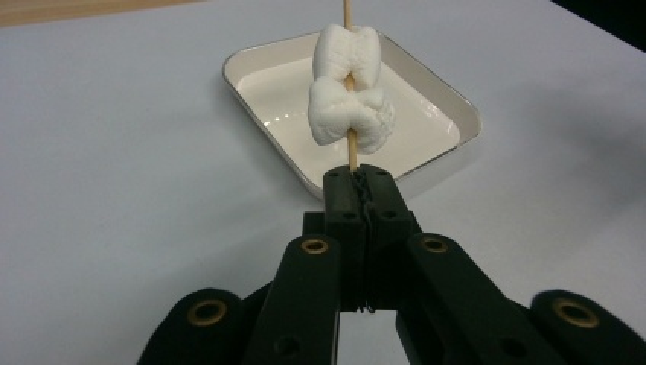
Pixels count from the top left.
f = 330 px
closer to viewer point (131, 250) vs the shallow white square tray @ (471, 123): point (131, 250)
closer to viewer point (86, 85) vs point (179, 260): point (179, 260)
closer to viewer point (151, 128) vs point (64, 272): point (64, 272)
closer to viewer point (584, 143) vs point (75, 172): point (75, 172)
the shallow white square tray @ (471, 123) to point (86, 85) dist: 27.6 centimeters
